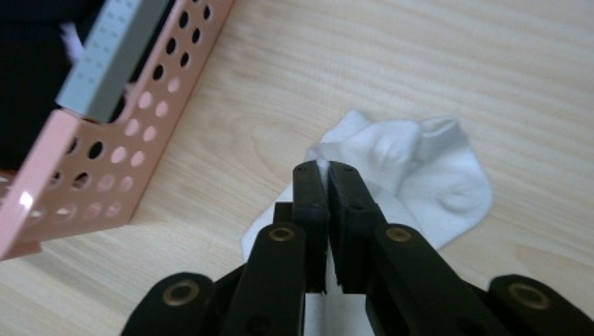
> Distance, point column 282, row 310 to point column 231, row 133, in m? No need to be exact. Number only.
0.14
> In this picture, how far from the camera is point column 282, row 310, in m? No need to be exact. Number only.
0.05
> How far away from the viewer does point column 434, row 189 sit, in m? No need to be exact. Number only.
0.16
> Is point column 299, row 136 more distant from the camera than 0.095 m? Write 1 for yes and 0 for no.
1
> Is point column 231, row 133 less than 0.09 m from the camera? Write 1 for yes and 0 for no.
0
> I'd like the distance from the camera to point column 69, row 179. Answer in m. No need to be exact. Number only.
0.12
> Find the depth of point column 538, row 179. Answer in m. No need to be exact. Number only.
0.16
